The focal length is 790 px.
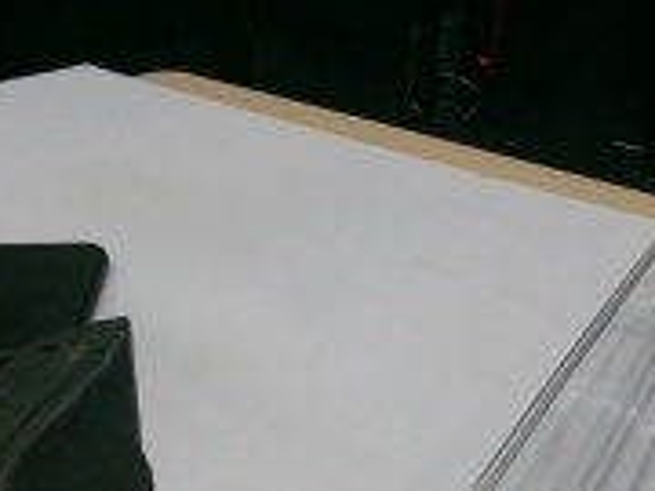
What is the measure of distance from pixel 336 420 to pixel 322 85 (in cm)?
158.1

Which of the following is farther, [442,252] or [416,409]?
[442,252]

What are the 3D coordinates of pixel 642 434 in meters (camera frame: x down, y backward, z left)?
(0.071, -0.284, -0.118)

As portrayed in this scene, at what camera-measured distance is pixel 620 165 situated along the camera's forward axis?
204.8 centimetres

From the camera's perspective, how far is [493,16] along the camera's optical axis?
2.123 m

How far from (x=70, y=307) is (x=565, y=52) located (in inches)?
75.48

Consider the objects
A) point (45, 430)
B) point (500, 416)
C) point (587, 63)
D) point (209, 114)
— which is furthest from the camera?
point (587, 63)

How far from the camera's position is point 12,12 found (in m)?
1.443

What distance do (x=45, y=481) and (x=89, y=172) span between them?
45.6 centimetres

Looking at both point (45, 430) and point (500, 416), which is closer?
point (45, 430)

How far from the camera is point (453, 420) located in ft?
0.958

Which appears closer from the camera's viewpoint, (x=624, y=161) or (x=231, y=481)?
(x=231, y=481)

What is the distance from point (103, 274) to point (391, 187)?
0.635 feet

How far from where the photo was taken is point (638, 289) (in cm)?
24.6

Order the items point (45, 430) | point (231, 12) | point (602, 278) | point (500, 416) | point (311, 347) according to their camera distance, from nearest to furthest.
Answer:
point (45, 430), point (500, 416), point (311, 347), point (602, 278), point (231, 12)

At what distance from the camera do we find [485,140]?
225.2cm

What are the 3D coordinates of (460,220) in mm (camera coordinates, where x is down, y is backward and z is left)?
(-14, -455, -77)

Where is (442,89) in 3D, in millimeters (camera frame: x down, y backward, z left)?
(-405, -2088, -303)

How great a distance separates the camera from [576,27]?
200.1cm

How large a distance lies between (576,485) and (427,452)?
53 mm

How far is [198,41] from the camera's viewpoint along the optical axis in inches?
68.92

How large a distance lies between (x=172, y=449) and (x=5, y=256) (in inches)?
6.15

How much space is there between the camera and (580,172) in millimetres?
2115
